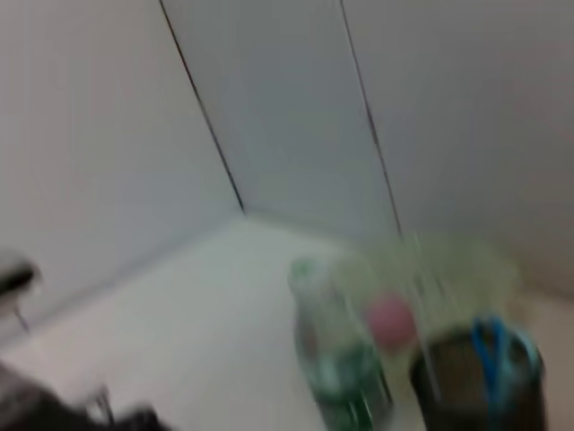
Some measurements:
est. distance the spot at pixel x=256, y=100 to the bottle seen at x=335, y=367: 47.1 cm
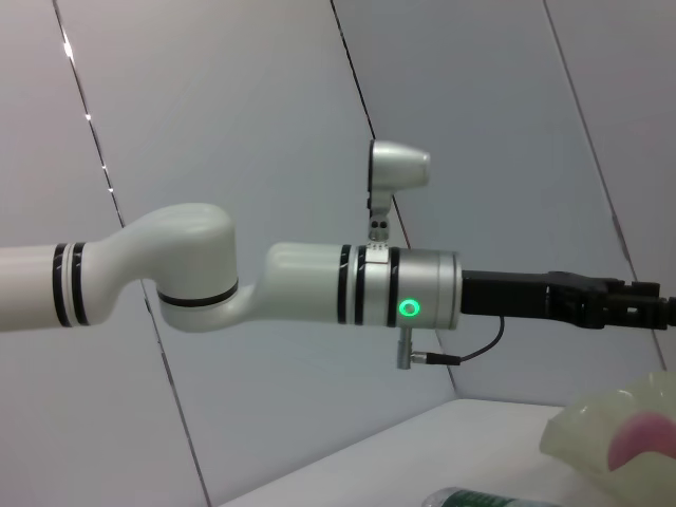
est. distance the plate seen at x=590, y=433 to the spot at pixel x=67, y=147: 68.6 cm
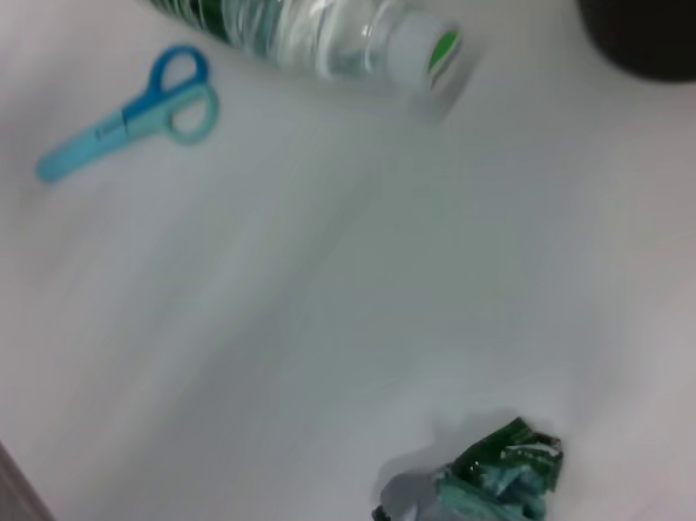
est. distance the spot at pixel x=186, y=208 to the scissors seen at x=126, y=114: 6.7 cm
